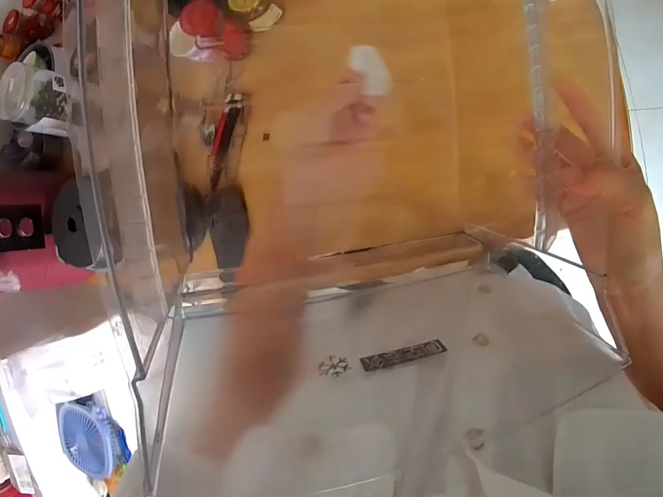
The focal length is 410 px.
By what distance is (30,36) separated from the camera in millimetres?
720

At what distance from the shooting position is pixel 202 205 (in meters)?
0.705

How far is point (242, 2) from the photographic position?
57.0cm

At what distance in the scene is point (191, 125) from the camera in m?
0.695

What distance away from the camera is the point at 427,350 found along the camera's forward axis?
0.258 meters

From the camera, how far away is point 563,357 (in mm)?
236

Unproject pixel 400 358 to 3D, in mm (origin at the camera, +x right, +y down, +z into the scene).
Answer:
(45, 71, 255)

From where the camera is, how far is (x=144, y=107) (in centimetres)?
65.4

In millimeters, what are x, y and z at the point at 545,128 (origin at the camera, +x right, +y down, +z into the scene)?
(153, -81, 251)

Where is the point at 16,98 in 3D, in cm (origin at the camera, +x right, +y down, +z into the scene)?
(-52.7, -23.9, 49.4)

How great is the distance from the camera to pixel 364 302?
332mm

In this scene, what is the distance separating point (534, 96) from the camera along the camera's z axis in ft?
0.815
